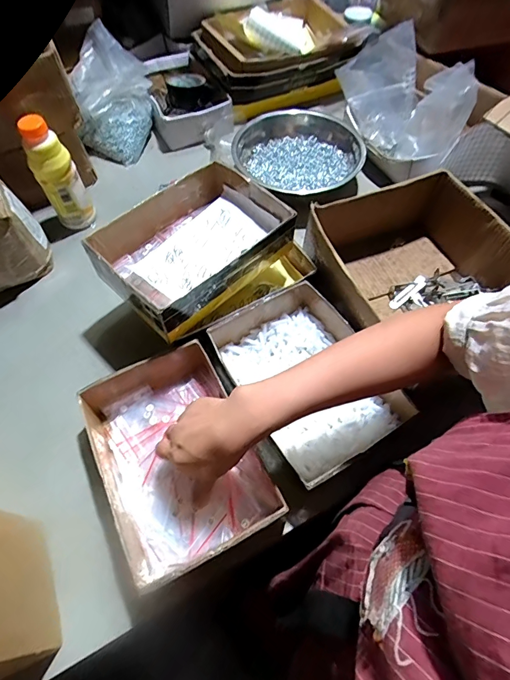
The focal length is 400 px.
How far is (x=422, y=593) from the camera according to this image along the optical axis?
10.44 inches

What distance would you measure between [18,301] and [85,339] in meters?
0.15

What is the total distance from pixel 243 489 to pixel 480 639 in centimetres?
32.3

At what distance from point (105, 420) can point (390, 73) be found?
0.80 meters

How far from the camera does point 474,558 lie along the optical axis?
21.3cm

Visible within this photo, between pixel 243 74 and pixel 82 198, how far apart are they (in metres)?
0.42

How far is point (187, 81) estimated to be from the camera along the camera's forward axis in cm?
91.2

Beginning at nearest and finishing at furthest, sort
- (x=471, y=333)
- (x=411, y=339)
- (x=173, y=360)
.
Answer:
1. (x=471, y=333)
2. (x=411, y=339)
3. (x=173, y=360)

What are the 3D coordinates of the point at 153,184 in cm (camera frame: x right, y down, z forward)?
(-20.5, -31.4, 81.2)

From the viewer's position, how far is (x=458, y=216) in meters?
0.65

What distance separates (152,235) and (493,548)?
1.839 feet

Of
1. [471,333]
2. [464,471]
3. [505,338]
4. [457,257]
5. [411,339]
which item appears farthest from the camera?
[457,257]

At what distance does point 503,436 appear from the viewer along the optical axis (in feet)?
0.87

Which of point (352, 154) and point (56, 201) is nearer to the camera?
point (56, 201)

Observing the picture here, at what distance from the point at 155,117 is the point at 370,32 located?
0.47 m

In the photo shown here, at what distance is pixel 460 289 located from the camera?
2.112 feet

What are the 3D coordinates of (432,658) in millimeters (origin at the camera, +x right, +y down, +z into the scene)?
(103, 184, 232)

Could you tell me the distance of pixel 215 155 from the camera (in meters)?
0.84

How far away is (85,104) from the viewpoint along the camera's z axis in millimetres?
790

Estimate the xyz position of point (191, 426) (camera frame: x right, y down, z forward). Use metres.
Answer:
(-0.067, 0.091, 0.424)

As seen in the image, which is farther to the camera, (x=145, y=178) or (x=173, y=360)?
(x=145, y=178)

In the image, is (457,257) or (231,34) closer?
(457,257)

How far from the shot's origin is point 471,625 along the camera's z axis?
0.654ft
